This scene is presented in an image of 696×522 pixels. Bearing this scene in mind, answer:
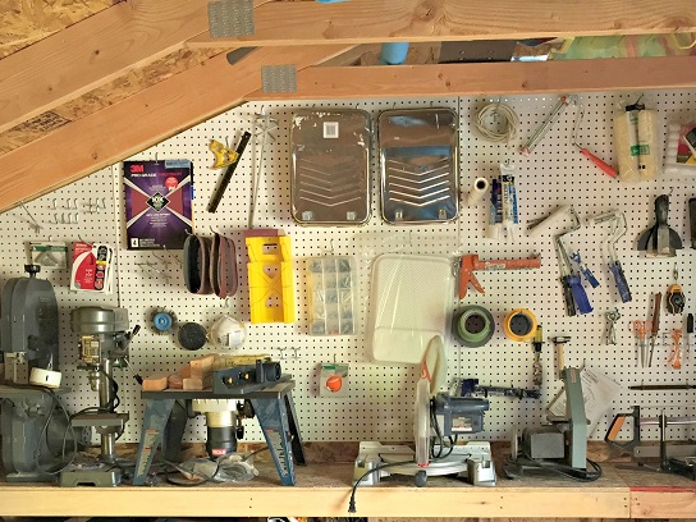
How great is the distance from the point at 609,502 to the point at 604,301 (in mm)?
691

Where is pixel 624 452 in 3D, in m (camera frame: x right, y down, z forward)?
(1.04, 0.72, 2.22)

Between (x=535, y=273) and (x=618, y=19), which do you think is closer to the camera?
(x=618, y=19)

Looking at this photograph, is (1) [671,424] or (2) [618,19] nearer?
(2) [618,19]

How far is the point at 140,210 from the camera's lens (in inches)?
93.3

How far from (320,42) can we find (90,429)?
5.62 feet

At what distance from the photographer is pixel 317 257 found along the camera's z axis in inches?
90.5

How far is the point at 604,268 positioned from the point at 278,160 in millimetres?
1265

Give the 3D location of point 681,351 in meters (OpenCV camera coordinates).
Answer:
(1.22, 0.33, 2.15)

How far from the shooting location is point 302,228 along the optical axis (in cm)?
231

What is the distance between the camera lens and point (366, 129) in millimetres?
2234

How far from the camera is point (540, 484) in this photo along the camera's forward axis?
1.96 metres

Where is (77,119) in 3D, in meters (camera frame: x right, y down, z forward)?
(-0.90, -0.47, 2.13)

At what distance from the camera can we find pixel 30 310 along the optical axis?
2.25 meters

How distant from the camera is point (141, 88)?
6.82 feet

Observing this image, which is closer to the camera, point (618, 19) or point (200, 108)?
point (618, 19)

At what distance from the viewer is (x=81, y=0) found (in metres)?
1.58

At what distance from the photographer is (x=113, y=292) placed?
94.5 inches

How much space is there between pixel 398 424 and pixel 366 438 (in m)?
0.13

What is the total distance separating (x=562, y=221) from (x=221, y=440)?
1.45 metres

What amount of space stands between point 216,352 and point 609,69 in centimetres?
173
